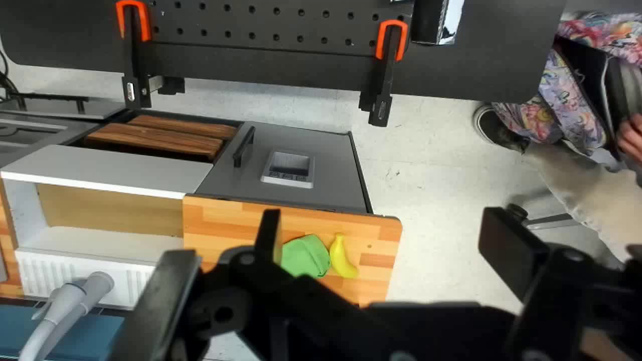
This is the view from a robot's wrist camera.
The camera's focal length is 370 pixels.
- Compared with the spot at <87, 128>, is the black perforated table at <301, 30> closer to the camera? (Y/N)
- Y.
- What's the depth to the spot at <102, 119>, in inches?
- 39.2 in.
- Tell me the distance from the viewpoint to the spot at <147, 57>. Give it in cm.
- 46.1 cm.
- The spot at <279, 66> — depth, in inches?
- 18.2 in.
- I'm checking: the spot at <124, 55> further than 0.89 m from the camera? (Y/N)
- N.
